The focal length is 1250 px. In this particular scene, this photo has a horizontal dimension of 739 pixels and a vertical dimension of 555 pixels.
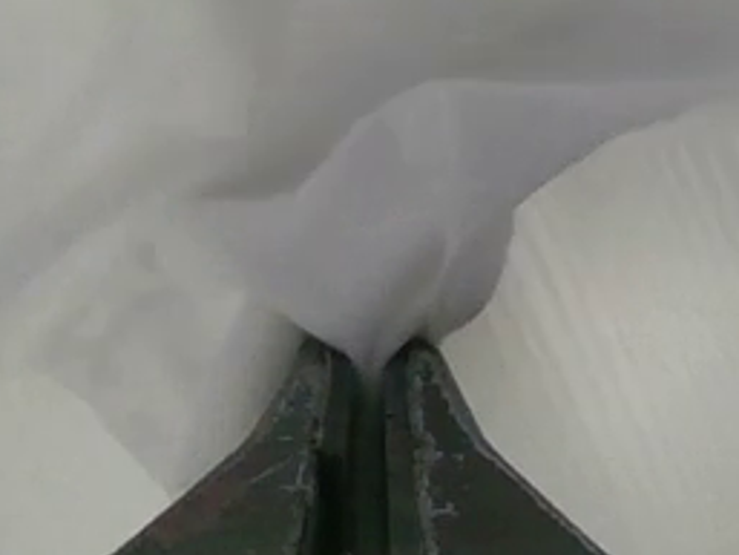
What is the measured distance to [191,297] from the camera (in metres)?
0.268

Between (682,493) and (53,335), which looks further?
(53,335)

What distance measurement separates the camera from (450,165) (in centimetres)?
23.6

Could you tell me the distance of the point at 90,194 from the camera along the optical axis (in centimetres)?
26.7

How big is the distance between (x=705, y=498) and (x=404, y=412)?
0.150 metres

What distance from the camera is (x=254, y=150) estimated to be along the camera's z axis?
255 mm

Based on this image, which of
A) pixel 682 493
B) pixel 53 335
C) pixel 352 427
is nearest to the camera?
pixel 352 427

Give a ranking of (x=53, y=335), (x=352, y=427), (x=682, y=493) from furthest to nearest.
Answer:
(x=53, y=335) > (x=682, y=493) > (x=352, y=427)

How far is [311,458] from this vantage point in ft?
0.343

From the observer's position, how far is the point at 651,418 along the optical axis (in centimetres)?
24.8

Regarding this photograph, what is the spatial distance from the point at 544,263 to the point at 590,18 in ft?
0.159

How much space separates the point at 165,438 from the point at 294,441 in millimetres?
177

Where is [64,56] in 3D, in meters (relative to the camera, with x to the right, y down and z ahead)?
(-0.064, -0.047, 0.260)

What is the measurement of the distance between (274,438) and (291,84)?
0.149 m

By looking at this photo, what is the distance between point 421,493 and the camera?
9.7 centimetres

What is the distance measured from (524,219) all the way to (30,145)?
10.7 centimetres

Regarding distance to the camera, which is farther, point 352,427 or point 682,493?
point 682,493

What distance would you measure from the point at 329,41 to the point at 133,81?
43 millimetres

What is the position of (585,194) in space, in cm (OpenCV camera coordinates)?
(4.2, -1.6, 23.9)

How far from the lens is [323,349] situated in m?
0.137

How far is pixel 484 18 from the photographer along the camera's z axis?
9.22 inches

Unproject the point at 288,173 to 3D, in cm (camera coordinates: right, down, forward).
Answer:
(-1.6, -2.1, 25.4)
